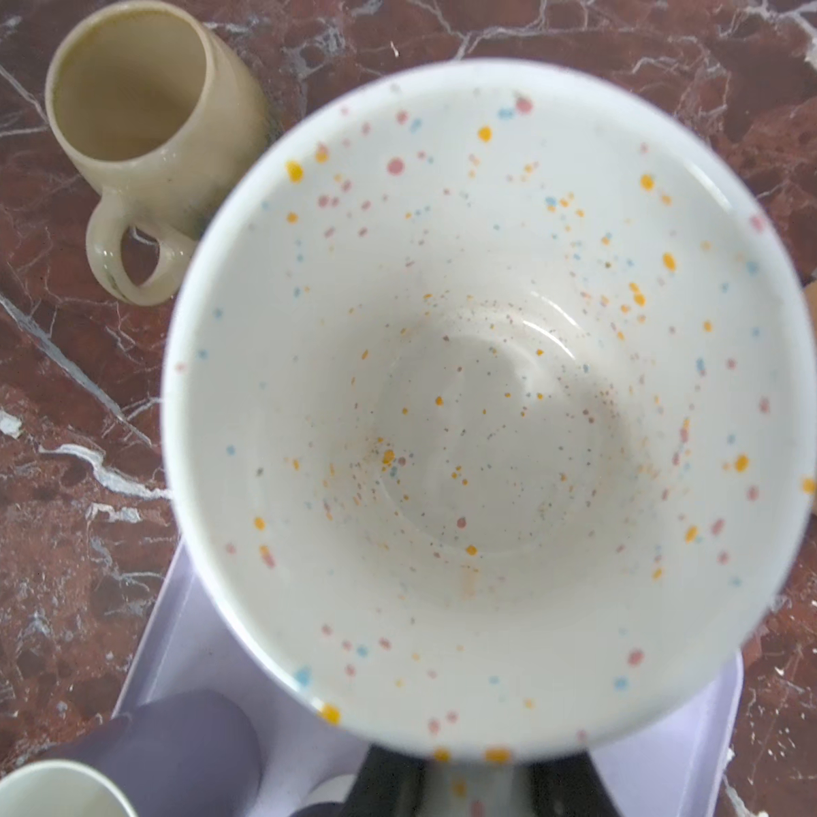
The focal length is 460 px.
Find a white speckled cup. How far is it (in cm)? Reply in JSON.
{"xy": [457, 211], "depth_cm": 8.6}
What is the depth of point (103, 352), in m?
0.308
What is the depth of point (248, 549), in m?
0.069
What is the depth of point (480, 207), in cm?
8.6
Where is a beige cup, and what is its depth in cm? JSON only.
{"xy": [158, 109], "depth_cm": 26.9}
